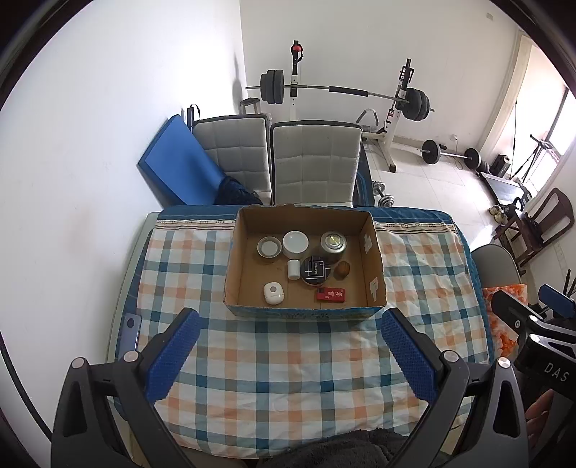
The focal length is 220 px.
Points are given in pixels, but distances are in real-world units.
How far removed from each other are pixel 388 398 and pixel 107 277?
31.72 inches

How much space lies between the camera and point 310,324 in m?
0.473

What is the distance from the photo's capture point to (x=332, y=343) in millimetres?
451

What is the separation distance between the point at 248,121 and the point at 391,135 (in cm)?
161.4

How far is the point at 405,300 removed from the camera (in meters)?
0.501

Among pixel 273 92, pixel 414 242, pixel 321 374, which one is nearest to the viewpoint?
pixel 321 374

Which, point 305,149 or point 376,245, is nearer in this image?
point 376,245

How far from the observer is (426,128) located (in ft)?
6.214

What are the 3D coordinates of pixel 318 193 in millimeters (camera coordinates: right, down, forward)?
(140, -245, 1028)

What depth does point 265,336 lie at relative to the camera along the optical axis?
46.1 centimetres

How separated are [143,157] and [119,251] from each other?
32.5 centimetres

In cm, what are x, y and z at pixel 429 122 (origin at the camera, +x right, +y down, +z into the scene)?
(157.1, -136.2, 181.7)

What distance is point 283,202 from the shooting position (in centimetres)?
106.0

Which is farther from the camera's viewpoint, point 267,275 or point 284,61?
point 284,61

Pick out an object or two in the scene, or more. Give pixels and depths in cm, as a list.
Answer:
- wooden ball (342, 269): 52.5 cm
- blue mat (176, 162): 73.1 cm
- black round tin (316, 270): 52.0 cm
- white oval case (273, 293): 48.9 cm
- white cylinder (293, 269): 52.7 cm
- phone (130, 333): 44.4 cm

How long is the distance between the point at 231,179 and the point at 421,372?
109.1 cm

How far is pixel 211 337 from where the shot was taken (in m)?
0.456

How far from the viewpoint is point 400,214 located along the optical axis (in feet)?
2.073
